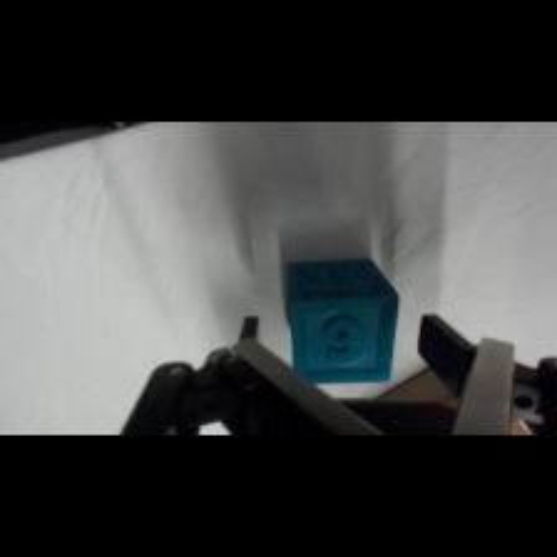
Set the gripper width for the blue cube: how wide is it?
A. 0.227 m
B. 0.112 m
C. 0.027 m
D. 0.055 m
=> D. 0.055 m
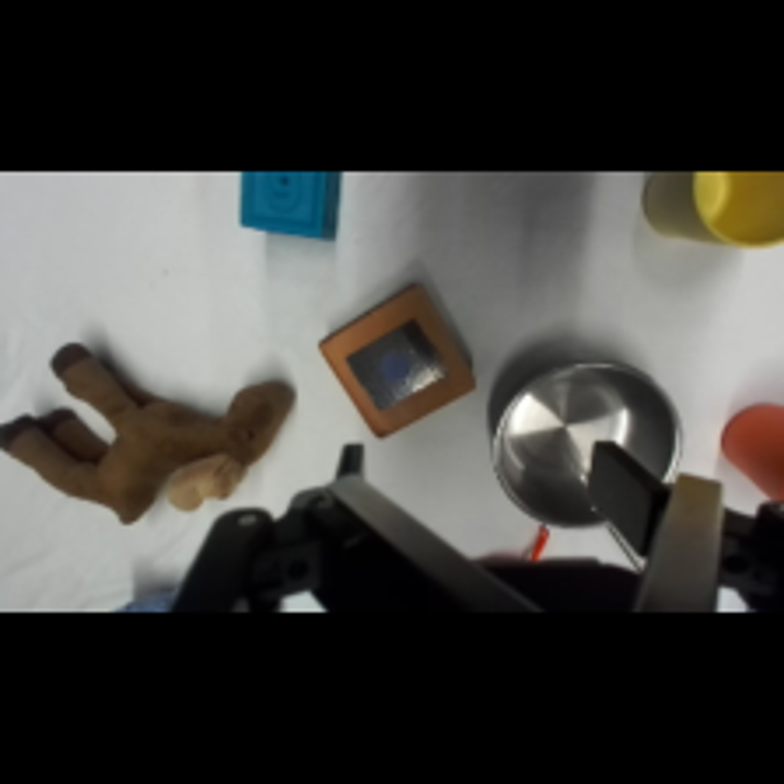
Set the gripper width for the brown wooden block: how wide is it?
A. 0.085 m
B. 0.023 m
C. 0.045 m
=> A. 0.085 m
